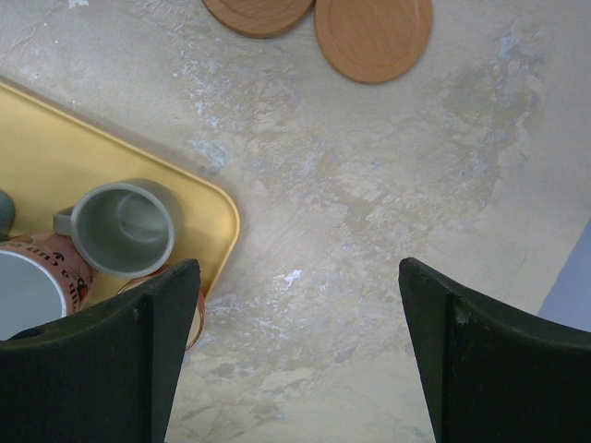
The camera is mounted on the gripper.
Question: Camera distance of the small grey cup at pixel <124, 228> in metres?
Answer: ~0.283 meters

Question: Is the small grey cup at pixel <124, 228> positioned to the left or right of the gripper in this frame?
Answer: Left

